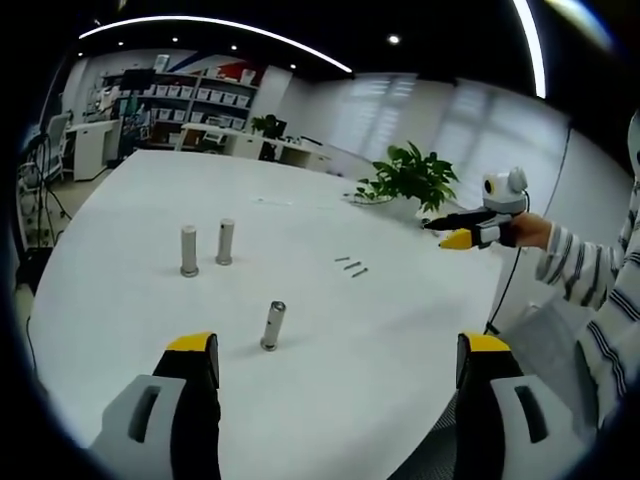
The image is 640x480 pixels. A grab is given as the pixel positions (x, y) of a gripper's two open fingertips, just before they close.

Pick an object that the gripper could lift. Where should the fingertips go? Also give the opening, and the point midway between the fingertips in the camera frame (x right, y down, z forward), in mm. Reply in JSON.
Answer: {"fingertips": [[173, 250], [203, 249]], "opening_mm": 42, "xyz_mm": [-183, 6, 219]}

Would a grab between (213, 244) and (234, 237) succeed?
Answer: Yes

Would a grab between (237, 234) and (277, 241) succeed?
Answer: No

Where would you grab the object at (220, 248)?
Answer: [[211, 239], [239, 243]]

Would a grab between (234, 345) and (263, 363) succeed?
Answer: No

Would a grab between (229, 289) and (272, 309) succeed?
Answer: No

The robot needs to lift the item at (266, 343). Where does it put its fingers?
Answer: [[261, 318], [285, 333]]

